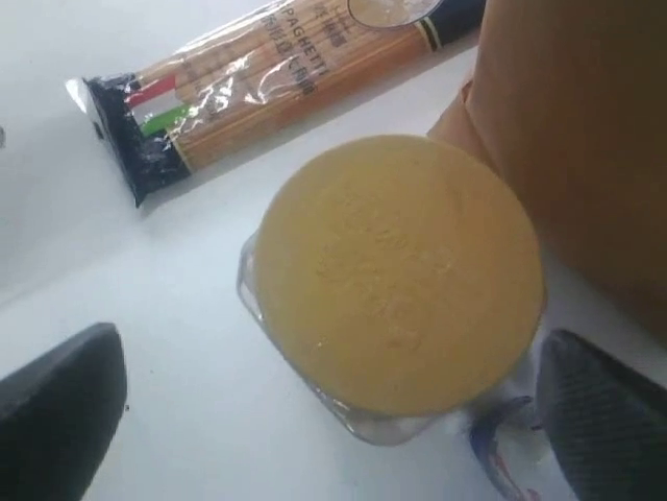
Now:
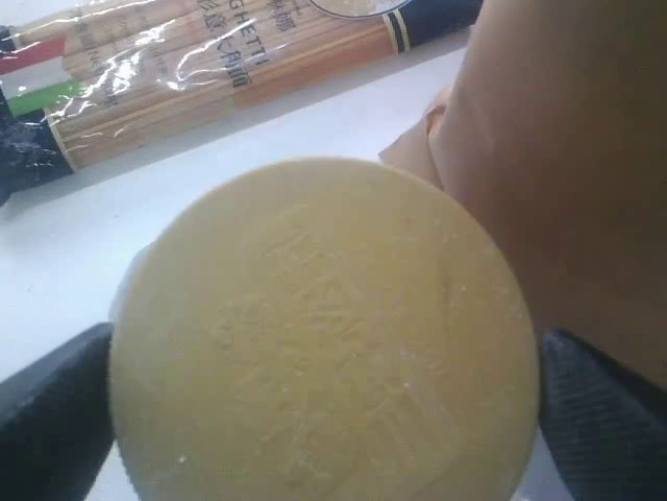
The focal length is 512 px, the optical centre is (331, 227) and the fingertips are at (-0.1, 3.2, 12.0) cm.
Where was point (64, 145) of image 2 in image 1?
[183, 154]
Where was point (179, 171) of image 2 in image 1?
[269, 166]
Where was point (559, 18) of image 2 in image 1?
out of view
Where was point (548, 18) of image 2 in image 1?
out of view
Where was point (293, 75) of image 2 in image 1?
[348, 80]
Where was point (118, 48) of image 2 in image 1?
[214, 77]
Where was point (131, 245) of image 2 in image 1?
[239, 225]
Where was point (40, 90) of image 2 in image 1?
[161, 115]
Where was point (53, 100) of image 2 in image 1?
[172, 121]
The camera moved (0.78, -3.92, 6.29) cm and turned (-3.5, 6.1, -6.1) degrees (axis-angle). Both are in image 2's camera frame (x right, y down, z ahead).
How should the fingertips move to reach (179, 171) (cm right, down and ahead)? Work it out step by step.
Match in image 1: (269, 166)
Lens distortion: small
Corrected for the turn = (269, 166) rotated by (3.5, -6.1, 6.1) degrees = (221, 123)
Shift in y = 123 - 171 = -48 px
Pixels from centre = 123 - 227 = -104 px
Depth = (focal length * move down - pixels from centre * move ahead) / shift = (512 * (-3.92) - (-104) * 6.29) / (-48) = (-2007.04 - (-654.16)) / (-48) = -1352.88 / (-48) = 28.2 cm
Right of the camera = (x - centre x) * depth / focal length = (179 - 331) * 28.2 / 512 = -8.4 cm
Down from the camera = (y - centre y) * depth / focal length = (171 - 227) * 28.2 / 512 = -3.1 cm
Offset = (right, down, depth) - fingertips = (-8.4, -3.1, 28.2) - (-0.1, 3.2, 12.0) = (-8.3, -6.3, 16.2) cm
Between the fingers? no
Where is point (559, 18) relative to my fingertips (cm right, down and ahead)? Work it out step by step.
Match in image 1: out of view, so can't triangulate
Depth ~ 11.8 cm
Right of the camera = (x - centre x) * depth / focal length = (559 - 331) * 11.8 / 512 = 5.3 cm
Down from the camera = (y - centre y) * depth / focal length = (18 - 227) * 11.8 / 512 = -4.8 cm
Offset = (right, down, depth) - fingertips = (5.3, -4.8, 11.8) - (-0.1, 3.2, 12.0) = (5.4, -8.0, -0.2) cm
Between the fingers? no
